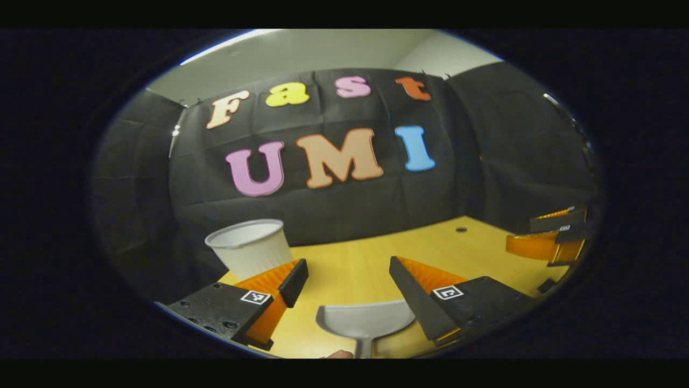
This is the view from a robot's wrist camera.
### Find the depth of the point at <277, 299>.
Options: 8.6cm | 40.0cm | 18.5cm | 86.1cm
8.6cm

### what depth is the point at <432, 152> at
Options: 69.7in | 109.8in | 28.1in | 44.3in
28.1in

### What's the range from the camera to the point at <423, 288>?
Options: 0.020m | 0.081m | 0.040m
0.081m

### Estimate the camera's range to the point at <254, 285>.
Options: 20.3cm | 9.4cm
9.4cm

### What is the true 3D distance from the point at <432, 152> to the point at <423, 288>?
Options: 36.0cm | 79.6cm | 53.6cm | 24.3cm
79.6cm

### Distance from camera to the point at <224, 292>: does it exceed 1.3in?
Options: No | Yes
Yes

